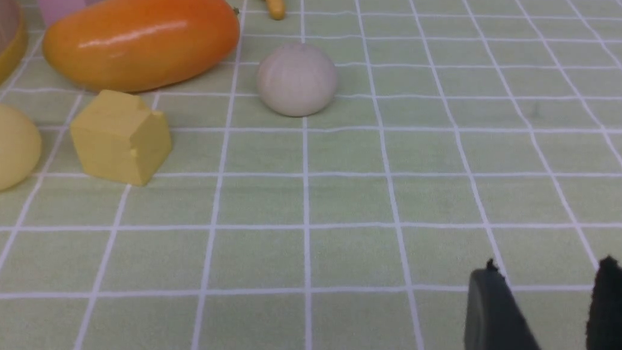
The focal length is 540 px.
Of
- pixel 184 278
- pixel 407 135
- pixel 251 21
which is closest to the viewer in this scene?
pixel 184 278

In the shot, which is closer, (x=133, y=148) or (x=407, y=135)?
(x=133, y=148)

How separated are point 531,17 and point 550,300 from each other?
28.4cm

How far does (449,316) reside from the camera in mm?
241

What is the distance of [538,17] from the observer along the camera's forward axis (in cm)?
44.7

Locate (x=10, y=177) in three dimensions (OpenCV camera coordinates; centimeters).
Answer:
(-15.3, 0.1, 28.5)

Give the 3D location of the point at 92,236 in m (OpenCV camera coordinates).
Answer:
(-0.106, 0.030, 0.272)

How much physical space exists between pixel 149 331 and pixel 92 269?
46mm

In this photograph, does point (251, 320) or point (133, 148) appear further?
point (133, 148)

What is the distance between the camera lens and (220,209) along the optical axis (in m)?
0.286

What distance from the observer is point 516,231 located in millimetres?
278

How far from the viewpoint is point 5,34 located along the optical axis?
36.5 cm

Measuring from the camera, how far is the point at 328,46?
0.408 m

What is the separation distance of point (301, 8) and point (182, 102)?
154mm

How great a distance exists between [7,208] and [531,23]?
1.292 ft

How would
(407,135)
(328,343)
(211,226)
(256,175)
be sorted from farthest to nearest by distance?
(407,135)
(256,175)
(211,226)
(328,343)

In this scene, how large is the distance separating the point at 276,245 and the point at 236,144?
8.0cm

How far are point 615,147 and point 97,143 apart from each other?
298 mm

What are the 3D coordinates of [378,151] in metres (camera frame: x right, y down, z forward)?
(0.040, -0.014, 0.320)

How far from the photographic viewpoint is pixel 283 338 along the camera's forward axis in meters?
0.233

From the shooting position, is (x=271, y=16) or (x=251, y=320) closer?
(x=251, y=320)

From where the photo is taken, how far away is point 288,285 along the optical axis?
25.2 centimetres

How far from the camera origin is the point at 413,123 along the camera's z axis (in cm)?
34.1
